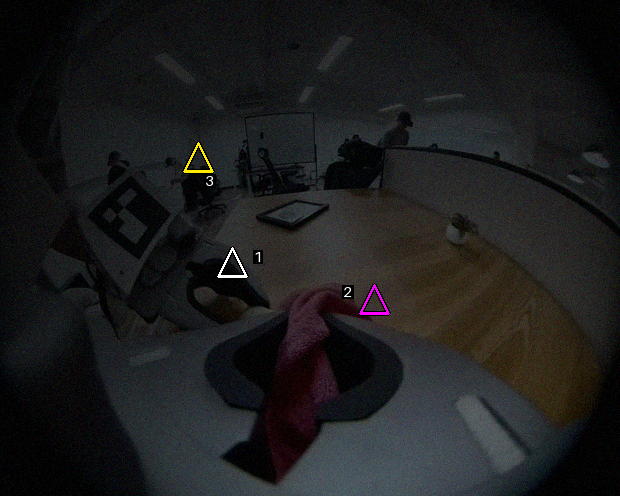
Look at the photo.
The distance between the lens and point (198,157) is 13.6 feet.
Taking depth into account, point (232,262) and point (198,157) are 21.2 feet apart.
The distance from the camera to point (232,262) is 0.5 feet.
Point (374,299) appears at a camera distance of 0.6 feet.
